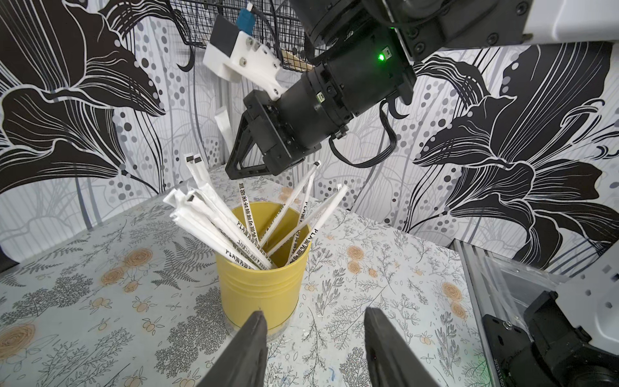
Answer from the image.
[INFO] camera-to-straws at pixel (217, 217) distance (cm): 22.2
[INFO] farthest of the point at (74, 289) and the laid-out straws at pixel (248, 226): not found
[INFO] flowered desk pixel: (100, 301)
